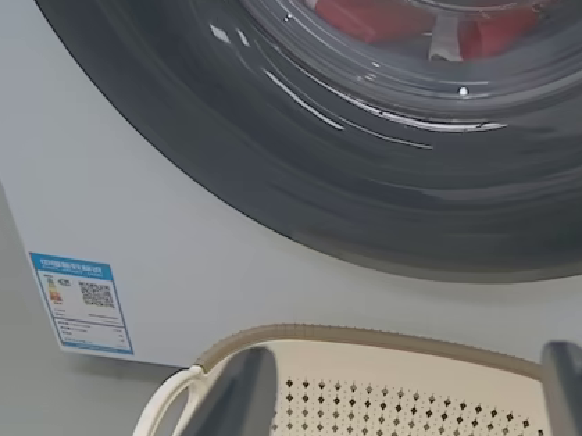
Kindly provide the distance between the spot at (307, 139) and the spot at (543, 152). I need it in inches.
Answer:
Approximately 5.4 in.
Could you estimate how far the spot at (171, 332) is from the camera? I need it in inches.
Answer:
Approximately 22.3 in.
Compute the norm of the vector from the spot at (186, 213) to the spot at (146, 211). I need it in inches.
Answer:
That's roughly 1.2 in.
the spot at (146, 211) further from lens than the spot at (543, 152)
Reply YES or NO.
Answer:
YES.
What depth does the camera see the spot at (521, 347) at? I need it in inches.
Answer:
Estimated at 19.7 in.
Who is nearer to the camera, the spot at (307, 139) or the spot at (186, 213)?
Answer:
The spot at (307, 139) is nearer the lens.
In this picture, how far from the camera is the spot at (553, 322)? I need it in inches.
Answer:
Maybe 18.9 in.
